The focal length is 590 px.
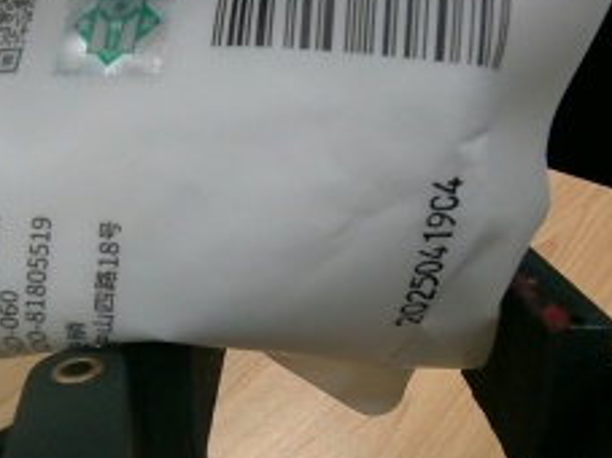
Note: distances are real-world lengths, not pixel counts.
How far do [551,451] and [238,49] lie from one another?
0.059m

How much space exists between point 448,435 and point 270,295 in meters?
0.163

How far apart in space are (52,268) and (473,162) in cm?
4.5

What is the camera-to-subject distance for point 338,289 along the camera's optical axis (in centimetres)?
6.2

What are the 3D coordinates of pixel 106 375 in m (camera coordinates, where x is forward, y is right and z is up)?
(0.060, -0.021, -0.015)

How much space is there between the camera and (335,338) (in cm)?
6.5

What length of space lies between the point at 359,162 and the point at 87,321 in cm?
3.3

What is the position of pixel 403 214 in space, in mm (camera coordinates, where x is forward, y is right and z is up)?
(61, 10, 1)

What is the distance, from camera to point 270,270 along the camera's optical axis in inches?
2.37

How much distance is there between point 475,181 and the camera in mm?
61

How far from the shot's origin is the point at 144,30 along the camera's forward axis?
0.202 ft

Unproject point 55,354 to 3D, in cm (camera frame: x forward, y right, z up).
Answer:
(6.4, -2.8, -1.4)

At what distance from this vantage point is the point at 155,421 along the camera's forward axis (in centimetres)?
6.6

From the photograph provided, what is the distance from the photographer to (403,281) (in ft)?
0.207

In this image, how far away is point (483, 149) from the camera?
61 millimetres

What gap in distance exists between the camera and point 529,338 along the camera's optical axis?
0.232 feet

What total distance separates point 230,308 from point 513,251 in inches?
1.29

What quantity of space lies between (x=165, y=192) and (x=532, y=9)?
4.1cm
